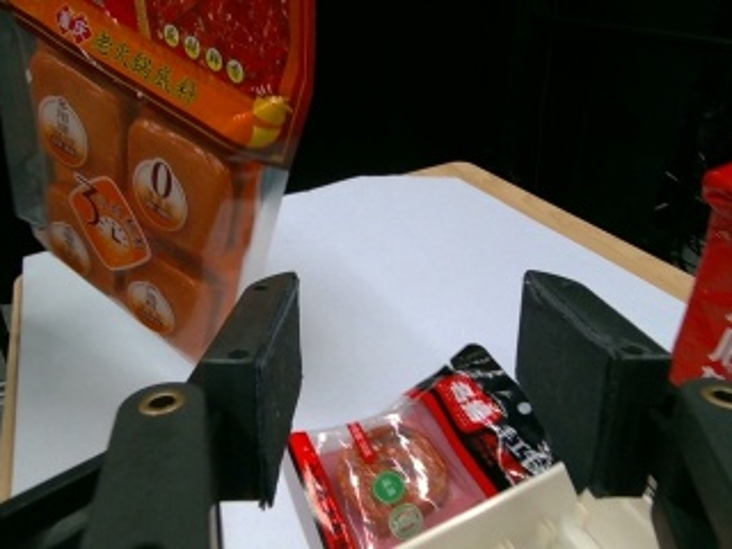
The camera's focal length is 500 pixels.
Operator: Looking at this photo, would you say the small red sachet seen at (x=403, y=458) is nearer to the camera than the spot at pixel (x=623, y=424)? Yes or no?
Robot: no
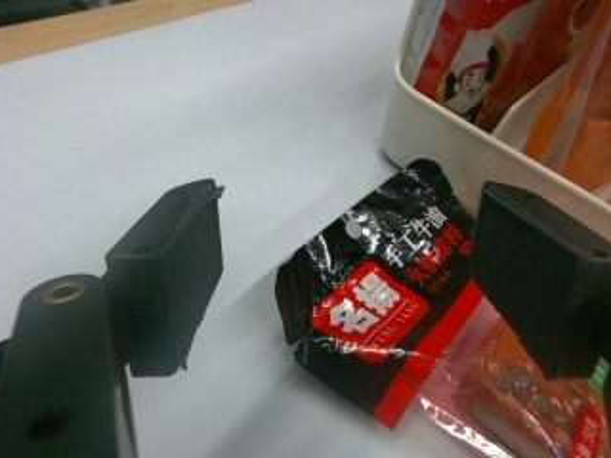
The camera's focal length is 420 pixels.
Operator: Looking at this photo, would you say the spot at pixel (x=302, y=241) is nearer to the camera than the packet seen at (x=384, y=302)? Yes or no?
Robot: no
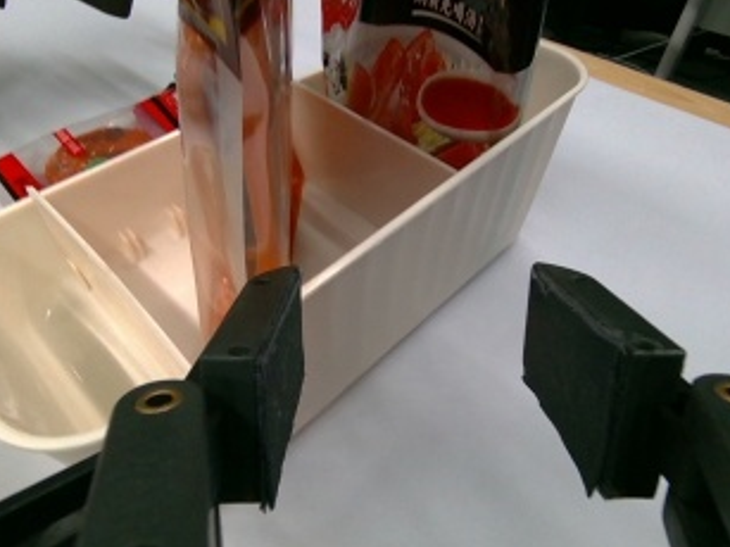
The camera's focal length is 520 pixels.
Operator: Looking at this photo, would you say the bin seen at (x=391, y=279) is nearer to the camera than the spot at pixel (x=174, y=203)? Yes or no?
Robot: yes
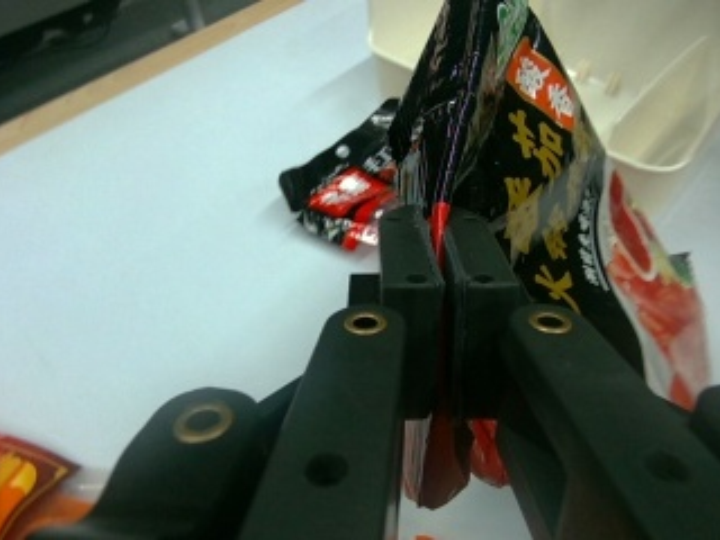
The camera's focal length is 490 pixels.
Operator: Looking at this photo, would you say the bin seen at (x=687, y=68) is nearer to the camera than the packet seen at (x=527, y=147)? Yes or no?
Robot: no
